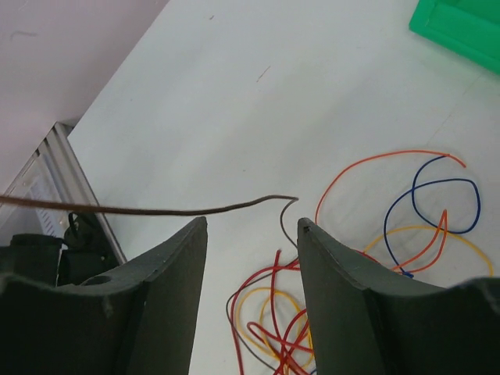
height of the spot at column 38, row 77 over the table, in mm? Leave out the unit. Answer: 69
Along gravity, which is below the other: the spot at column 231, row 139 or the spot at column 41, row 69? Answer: spot at column 231, row 139
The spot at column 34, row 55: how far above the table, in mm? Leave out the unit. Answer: 90
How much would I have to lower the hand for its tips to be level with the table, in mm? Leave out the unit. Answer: 180
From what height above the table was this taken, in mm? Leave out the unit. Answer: 313
